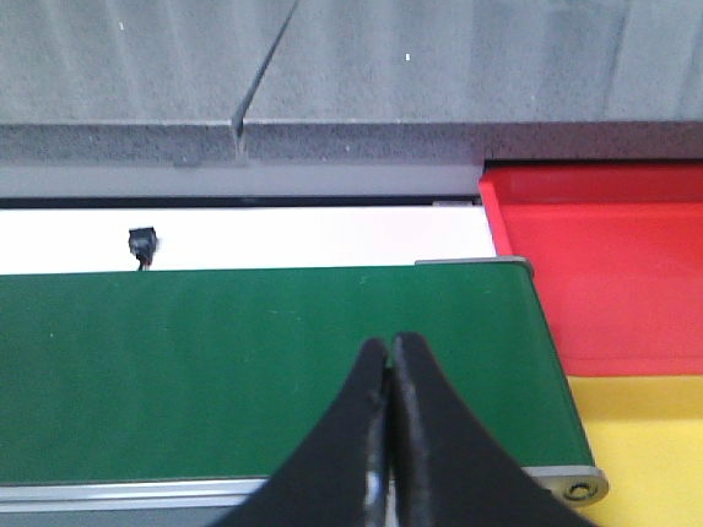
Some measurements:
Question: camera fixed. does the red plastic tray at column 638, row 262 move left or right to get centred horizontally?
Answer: left

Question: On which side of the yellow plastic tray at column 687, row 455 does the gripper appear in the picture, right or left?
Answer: left

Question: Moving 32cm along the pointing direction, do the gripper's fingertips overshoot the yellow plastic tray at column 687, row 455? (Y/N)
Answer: Y

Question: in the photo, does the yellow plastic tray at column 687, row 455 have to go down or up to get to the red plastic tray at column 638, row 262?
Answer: up

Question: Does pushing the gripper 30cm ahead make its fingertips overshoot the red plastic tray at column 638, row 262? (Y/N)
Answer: N

